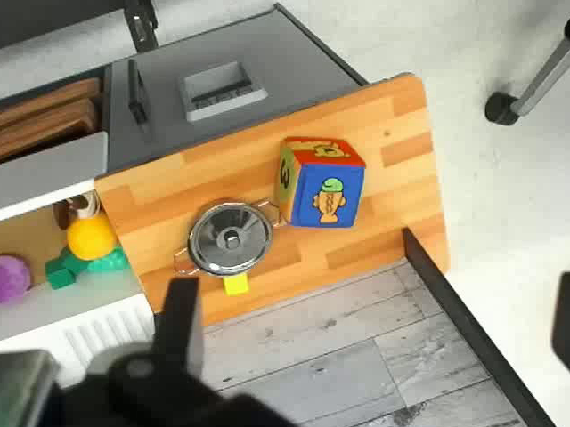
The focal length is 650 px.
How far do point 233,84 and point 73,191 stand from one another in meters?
0.314

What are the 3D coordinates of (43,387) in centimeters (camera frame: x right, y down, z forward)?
(-3.9, 2.8, 10.4)

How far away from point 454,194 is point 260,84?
0.769 m

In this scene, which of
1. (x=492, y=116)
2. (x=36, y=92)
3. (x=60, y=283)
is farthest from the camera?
(x=492, y=116)

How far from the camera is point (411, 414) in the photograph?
64.8 centimetres

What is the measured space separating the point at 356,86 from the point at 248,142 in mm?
146

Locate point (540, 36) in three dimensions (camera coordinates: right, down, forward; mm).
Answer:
(520, -360, 1351)

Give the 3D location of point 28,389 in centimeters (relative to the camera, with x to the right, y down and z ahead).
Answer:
(-4.1, 2.8, 10.2)

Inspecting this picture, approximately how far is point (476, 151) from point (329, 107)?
2.620 feet

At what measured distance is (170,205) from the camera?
775mm

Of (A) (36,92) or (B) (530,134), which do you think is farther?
(B) (530,134)

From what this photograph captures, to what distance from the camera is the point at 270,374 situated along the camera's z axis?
2.452ft

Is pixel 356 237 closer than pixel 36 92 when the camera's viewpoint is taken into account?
Yes

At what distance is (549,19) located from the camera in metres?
1.337

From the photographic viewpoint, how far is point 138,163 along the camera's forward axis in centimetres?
75.7

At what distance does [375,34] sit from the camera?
1.286m

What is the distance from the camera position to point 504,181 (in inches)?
59.13

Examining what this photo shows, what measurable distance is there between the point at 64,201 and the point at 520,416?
568mm

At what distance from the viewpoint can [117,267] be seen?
0.881 metres

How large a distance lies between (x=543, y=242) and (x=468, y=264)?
0.192 m

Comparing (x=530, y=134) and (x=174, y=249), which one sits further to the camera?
(x=530, y=134)

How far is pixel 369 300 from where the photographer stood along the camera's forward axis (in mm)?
809

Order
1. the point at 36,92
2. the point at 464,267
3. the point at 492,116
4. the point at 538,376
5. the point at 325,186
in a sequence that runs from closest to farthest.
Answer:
the point at 325,186
the point at 36,92
the point at 492,116
the point at 464,267
the point at 538,376
